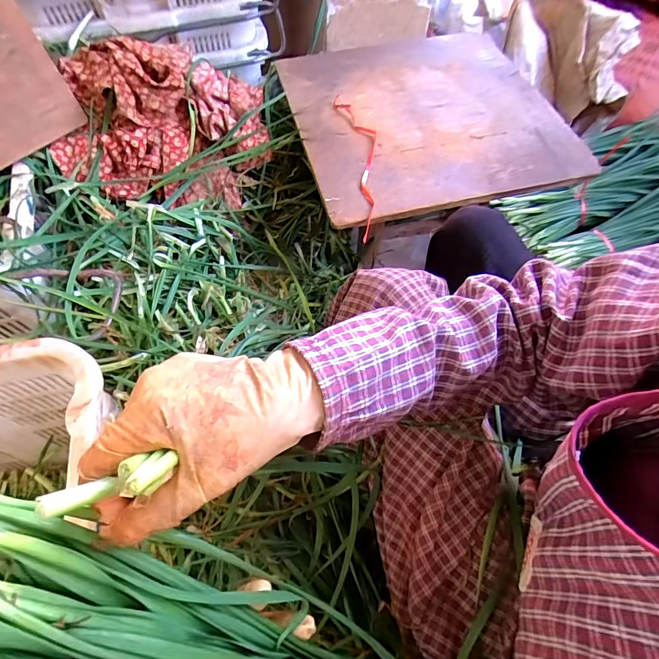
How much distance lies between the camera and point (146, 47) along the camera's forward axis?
0.617 metres

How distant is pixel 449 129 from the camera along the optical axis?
62.6 cm

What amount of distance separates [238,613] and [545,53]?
3.945 ft

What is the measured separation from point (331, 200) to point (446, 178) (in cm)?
17.5

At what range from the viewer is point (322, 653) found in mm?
250

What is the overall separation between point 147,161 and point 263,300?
309 mm

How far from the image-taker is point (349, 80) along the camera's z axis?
0.704m

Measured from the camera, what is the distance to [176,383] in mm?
202

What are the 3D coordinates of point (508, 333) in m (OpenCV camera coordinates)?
(0.135, 0.003, 0.296)

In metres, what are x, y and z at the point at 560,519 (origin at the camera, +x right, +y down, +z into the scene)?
(0.138, 0.114, 0.235)

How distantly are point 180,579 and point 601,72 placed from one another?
1107 mm

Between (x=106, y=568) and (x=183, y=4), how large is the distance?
35.13 inches

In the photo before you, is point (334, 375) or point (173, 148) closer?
point (334, 375)

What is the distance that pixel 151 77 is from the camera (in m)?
0.620

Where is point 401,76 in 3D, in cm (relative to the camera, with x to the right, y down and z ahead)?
(12.7, -44.7, 69.5)

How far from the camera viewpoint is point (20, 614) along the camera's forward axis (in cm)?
16.2

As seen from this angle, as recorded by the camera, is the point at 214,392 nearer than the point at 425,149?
Yes

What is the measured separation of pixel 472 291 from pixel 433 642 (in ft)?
0.961

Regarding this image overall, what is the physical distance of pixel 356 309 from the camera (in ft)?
1.424

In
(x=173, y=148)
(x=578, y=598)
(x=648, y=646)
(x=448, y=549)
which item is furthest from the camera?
(x=173, y=148)

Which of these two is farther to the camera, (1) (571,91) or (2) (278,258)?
(1) (571,91)

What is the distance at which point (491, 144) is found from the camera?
0.610 meters

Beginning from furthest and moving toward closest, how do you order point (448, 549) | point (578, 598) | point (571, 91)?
1. point (571, 91)
2. point (448, 549)
3. point (578, 598)
